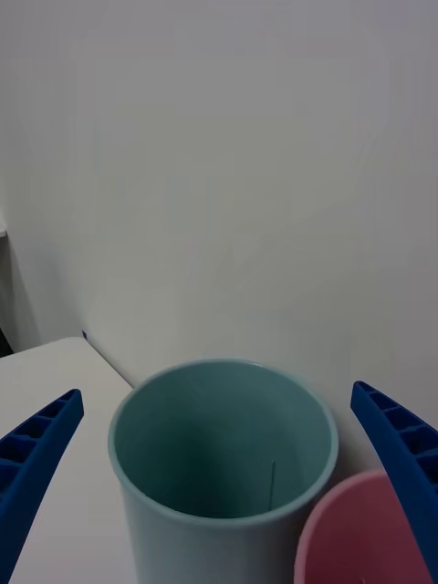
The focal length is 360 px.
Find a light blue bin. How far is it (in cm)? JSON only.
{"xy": [183, 548], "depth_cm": 20.8}
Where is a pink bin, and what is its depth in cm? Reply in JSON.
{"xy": [366, 534], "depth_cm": 22.2}
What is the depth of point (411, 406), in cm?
24.4
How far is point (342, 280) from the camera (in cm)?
26.2
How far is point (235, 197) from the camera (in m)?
0.326
